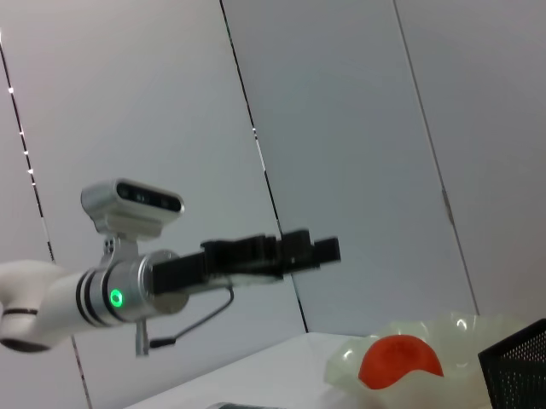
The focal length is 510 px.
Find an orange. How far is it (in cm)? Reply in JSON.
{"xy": [400, 362], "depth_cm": 52.5}
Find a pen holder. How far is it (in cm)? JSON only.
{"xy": [520, 375], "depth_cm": 31.0}
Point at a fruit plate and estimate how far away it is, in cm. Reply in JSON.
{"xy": [444, 327], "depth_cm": 64.3}
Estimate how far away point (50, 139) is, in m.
0.844
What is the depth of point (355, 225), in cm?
82.3
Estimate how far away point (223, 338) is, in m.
0.926
